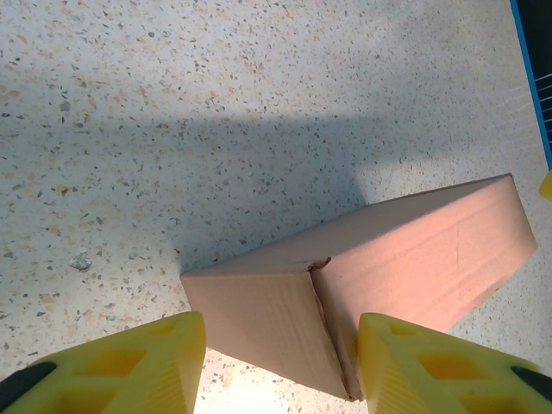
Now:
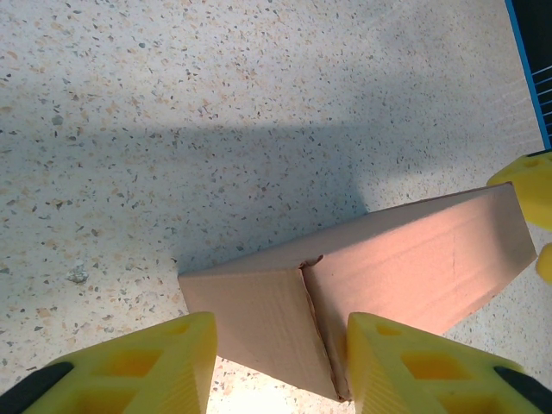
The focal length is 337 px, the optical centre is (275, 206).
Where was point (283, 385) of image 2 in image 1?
[281, 380]
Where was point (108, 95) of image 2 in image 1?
[116, 83]
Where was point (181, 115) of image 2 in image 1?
[188, 106]
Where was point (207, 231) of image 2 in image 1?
[211, 223]
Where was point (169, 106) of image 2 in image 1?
[176, 97]
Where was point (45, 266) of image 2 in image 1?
[49, 251]
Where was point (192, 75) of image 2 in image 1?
[200, 67]
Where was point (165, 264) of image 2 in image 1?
[168, 254]
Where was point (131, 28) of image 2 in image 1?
[141, 16]
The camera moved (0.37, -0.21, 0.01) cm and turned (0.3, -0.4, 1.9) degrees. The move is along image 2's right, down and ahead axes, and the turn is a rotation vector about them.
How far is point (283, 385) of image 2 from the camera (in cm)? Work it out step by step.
Match in image 1: (281, 380)
Lens distortion: small
Without the rotation = (281, 380) rotated by (-0.3, 0.4, -1.9) degrees = (289, 382)
Disparity in x = 289 − 283 = 6 px, too small to triangulate
Depth by eye ≈ 19.4 cm
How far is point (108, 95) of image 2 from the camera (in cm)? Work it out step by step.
Match in image 1: (116, 83)
Lens distortion: small
Without the rotation = (116, 83) rotated by (-0.3, 0.4, -1.9) degrees = (115, 91)
Disparity in x = 115 − 108 = 7 px, too small to triangulate
Depth by eye ≈ 16.8 cm
